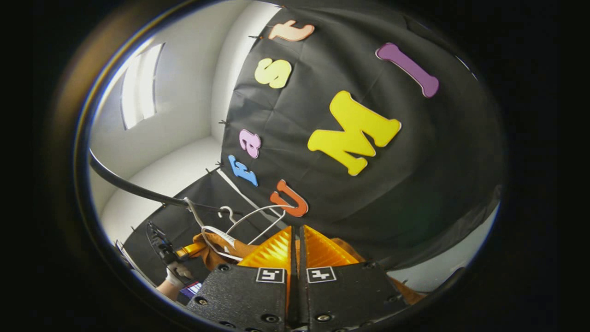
Length of the straight line joining the point at (225, 103) and the point at (353, 160) in inches? Reply in plain English.
Answer:
The vector from the point at (225, 103) to the point at (353, 160) has a length of 62.3 inches.
What's the camera's distance to the point at (297, 126) in inches? Reply in plain English.
Answer:
From the viewpoint of this photo, the point at (297, 126) is 28.7 inches away.
Range to the point at (225, 103) in inches? Reply in plain English.
Answer:
Measured from the camera, the point at (225, 103) is 55.7 inches away.
how far away is the point at (353, 160) from the camera in this shot
Answer in inches. Reply in plain English.
Answer:
The point at (353, 160) sits 26.0 inches from the camera.
Estimate the distance between the camera and the point at (185, 156). Answer in inches. Reply in plain English.
Answer:
Along the camera's viewing axis, the point at (185, 156) is 70.4 inches out.
From where this photo was taken, how far away is the point at (339, 197) in inches? Reply in plain English.
Answer:
From where the picture was taken, the point at (339, 197) is about 32.5 inches away.
Would you say the point at (245, 149) sits under 100 inches away from the camera?
Answer:
yes
